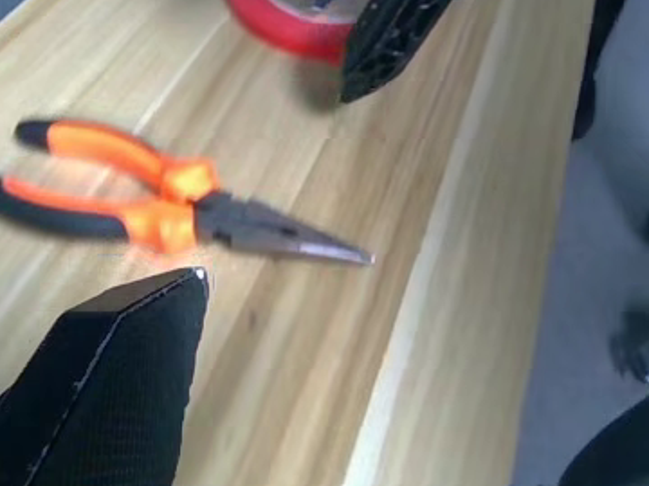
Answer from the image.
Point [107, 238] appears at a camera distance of 28 centimetres.
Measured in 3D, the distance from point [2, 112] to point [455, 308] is 21 centimetres.
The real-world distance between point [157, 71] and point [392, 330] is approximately 17 centimetres.
